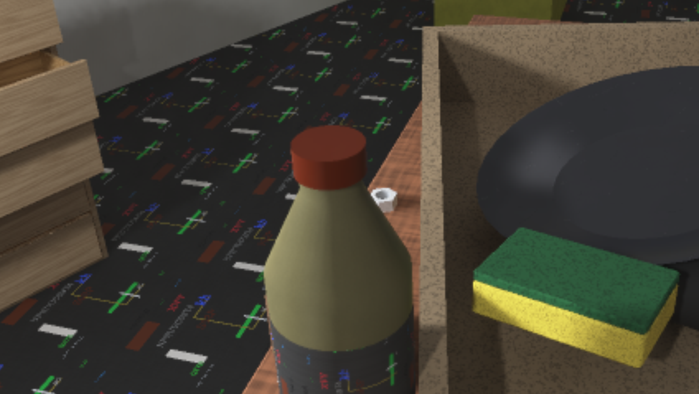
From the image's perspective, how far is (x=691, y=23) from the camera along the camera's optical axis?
0.75 metres

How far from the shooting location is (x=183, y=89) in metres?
2.89

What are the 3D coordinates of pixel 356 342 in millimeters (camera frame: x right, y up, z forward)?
(3, -60, 354)

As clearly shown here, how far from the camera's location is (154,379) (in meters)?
1.73

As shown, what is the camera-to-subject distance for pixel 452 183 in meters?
0.68

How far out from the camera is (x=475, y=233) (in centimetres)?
62.1

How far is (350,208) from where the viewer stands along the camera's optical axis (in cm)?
34.1

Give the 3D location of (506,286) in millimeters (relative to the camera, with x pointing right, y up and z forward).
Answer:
(84, -47, 452)

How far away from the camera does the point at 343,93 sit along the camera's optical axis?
2797 millimetres

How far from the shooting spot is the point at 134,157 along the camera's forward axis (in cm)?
250.6

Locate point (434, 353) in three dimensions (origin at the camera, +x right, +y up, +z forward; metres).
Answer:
(0.041, -0.076, 0.415)

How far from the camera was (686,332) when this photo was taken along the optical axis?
20.43 inches
